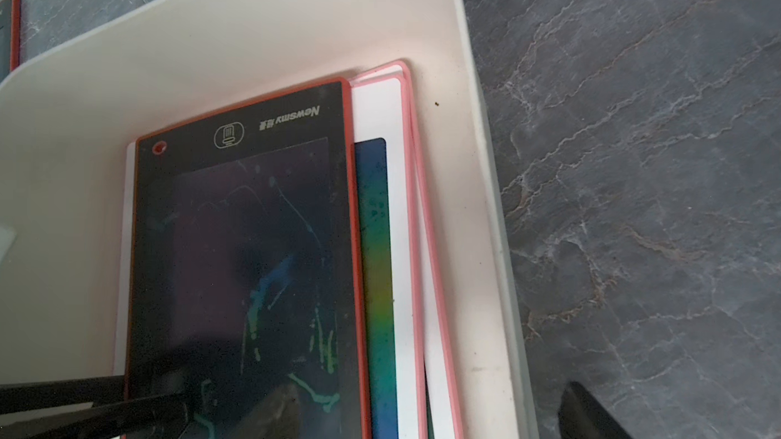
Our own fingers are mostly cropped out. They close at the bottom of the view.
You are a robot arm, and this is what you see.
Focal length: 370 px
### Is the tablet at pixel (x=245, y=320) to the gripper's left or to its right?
Left.

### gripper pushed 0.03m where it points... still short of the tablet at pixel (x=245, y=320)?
Yep.

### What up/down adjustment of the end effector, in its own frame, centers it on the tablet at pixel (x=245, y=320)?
Down 0.040m.

